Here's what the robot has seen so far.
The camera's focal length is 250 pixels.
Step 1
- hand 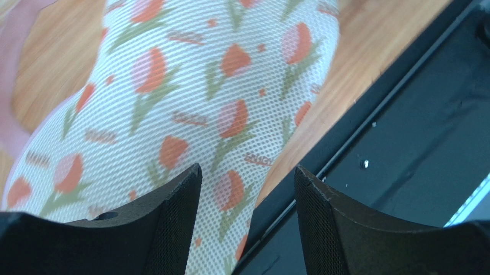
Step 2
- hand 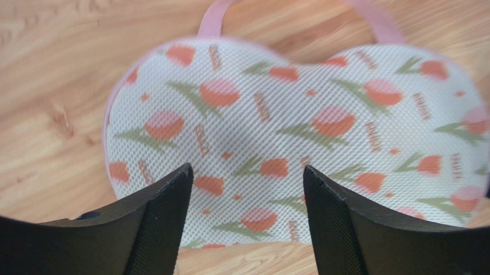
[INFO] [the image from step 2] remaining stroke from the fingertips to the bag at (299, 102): 6.1 cm
